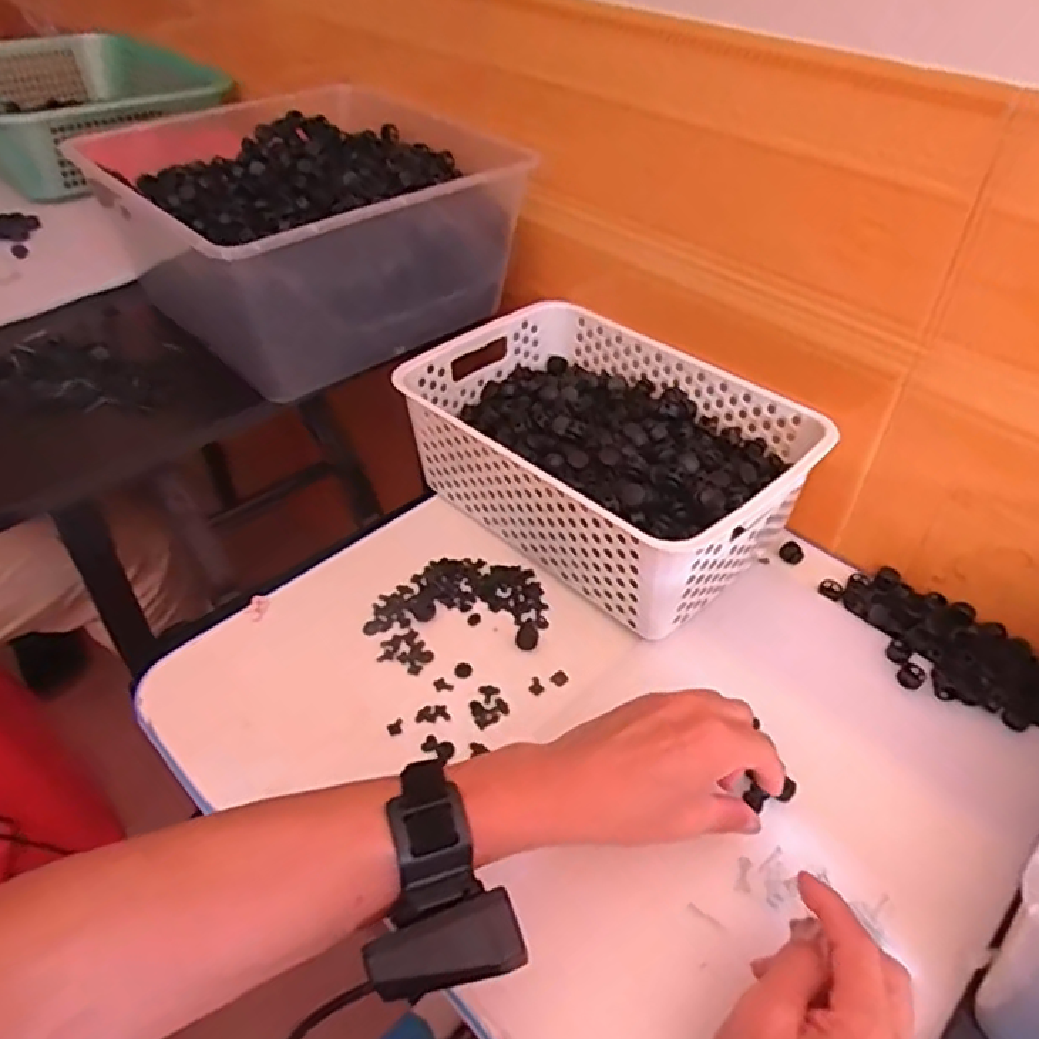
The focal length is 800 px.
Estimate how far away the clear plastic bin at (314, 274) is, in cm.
73.2
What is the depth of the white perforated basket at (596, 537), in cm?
65.8
